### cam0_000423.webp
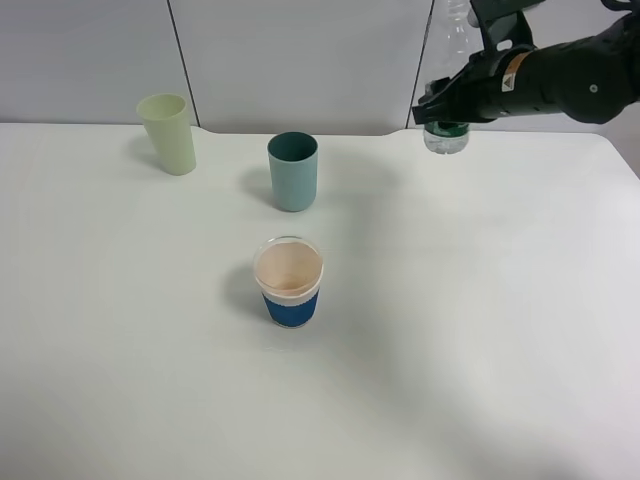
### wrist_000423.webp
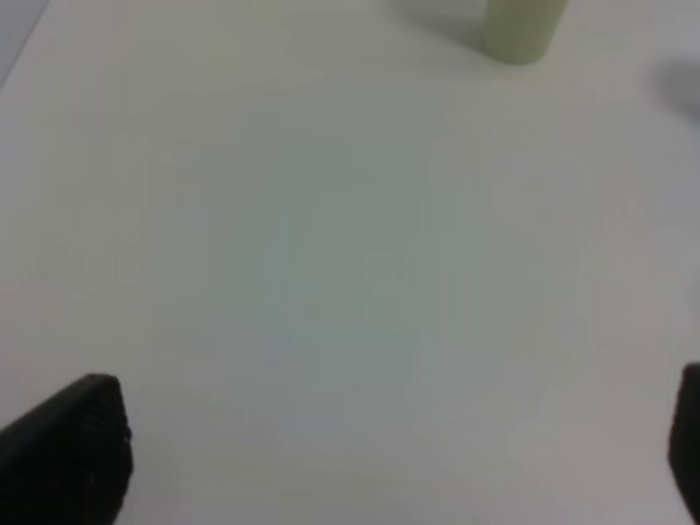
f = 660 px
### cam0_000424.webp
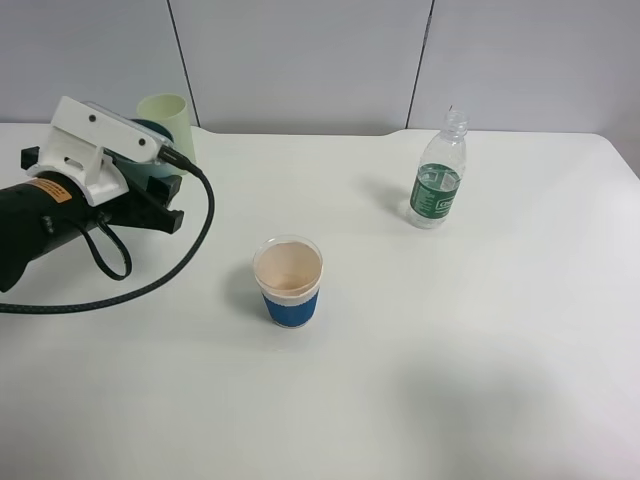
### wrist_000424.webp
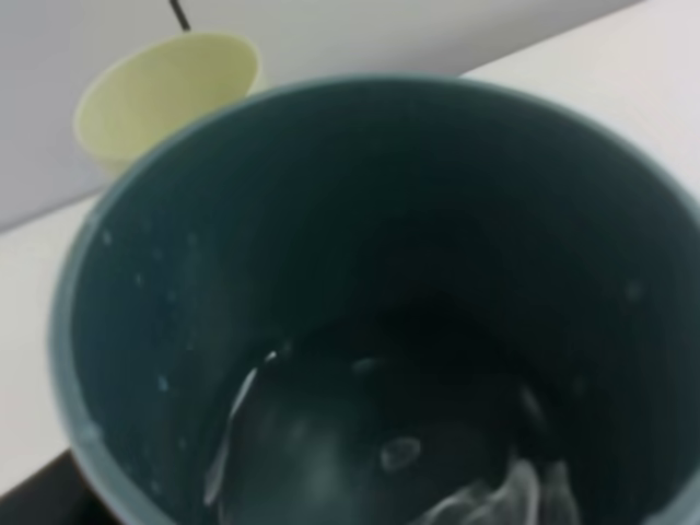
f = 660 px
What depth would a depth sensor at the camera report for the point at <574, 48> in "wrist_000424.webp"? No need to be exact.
Roughly 30 centimetres.

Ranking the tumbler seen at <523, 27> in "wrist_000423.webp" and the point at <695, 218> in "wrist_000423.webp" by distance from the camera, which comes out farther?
The tumbler seen at <523, 27> in "wrist_000423.webp".

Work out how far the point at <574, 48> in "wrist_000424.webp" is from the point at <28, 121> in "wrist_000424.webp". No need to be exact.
Roughly 24 centimetres.

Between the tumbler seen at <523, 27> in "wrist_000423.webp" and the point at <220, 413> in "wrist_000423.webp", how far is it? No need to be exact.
Roughly 32 centimetres.

